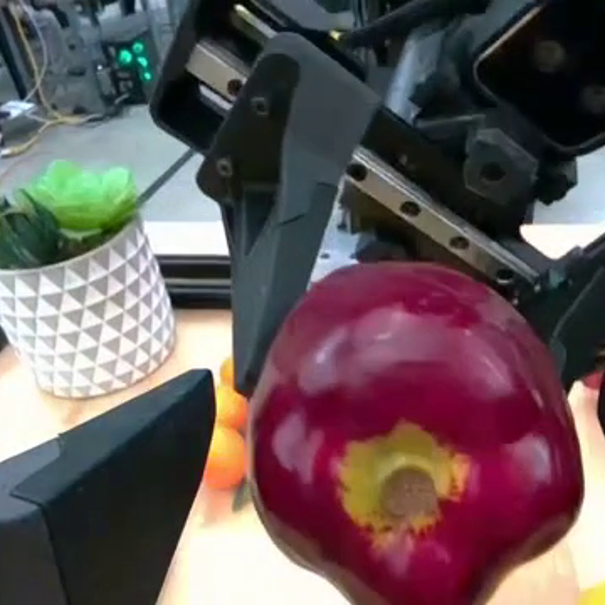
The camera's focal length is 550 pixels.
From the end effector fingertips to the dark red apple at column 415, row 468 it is 0.034 metres.
